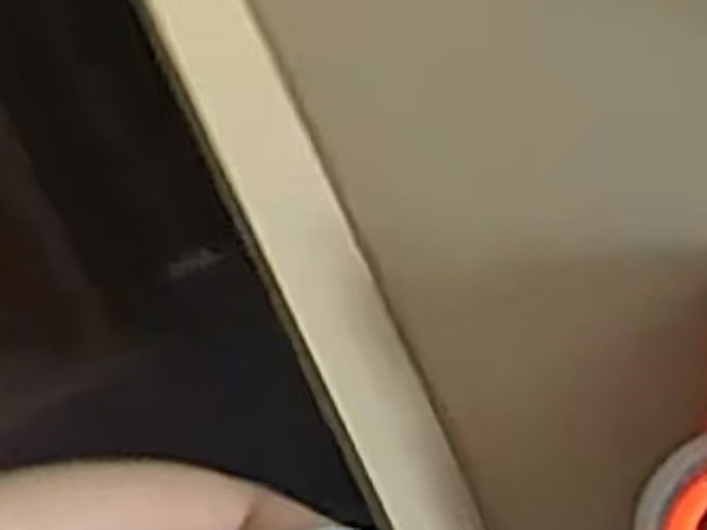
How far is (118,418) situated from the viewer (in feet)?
3.32

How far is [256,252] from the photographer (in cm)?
49.7

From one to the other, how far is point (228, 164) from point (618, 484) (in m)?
0.19

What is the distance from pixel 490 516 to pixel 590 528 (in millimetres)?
40

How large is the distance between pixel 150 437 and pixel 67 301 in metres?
0.12

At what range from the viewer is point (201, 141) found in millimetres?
507

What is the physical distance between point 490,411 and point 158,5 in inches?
7.86

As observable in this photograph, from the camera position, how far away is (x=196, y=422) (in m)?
1.04

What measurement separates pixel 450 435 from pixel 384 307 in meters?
0.06

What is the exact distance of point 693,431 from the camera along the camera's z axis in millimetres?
530

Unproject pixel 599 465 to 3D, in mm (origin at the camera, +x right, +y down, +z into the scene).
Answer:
(96, 78, 533)

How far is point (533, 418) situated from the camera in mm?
541

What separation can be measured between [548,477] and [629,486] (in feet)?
0.10

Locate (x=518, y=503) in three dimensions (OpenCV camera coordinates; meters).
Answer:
(0.066, 0.095, 0.544)

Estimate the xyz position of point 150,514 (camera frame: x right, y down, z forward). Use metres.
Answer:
(-0.069, 0.085, 0.468)

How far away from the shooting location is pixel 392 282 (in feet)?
1.85

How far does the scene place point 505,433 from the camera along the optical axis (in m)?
0.55

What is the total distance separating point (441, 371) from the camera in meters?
0.55
